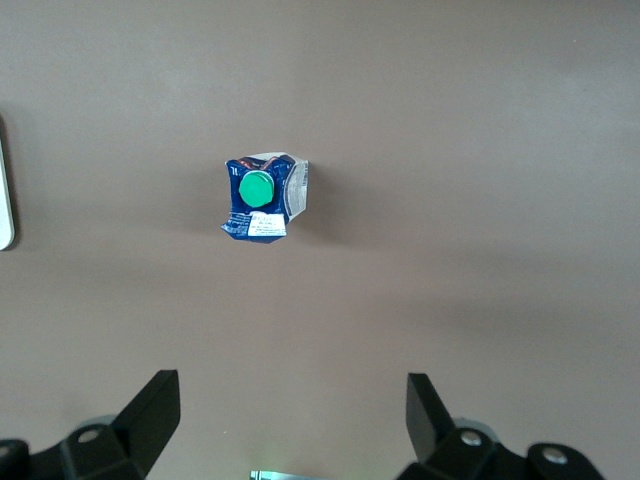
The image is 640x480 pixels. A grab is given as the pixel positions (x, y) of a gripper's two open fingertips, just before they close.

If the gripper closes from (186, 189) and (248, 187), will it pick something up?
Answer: No

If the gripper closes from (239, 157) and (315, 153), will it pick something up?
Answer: No

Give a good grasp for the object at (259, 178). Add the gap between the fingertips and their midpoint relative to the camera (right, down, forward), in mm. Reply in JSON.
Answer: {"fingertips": [[223, 201], [296, 200]], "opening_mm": 74, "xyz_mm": [-63, -40, 387]}

